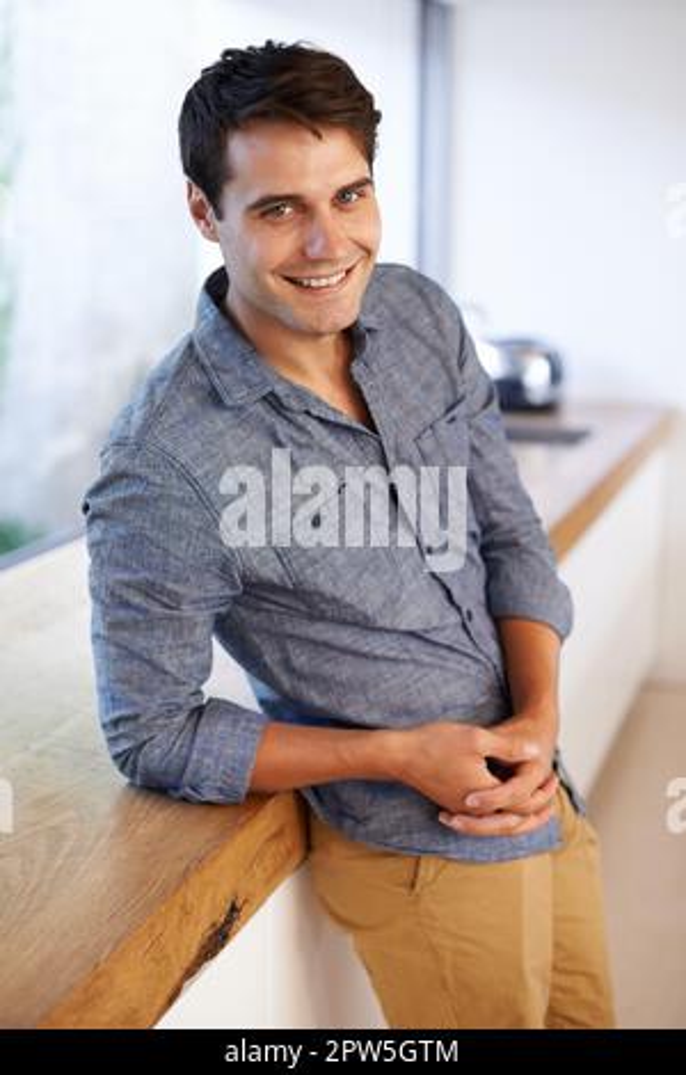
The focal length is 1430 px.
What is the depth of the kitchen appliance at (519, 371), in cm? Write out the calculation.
Edges: (484, 367), (563, 367)
True size ≈ 16.5 cm
Apparent size = 563 − 484 = 79 px
Distance from the camera = focal length × true size ÷ apparent size = 1430 × 16.5 ÷ 79 = 298.7 cm
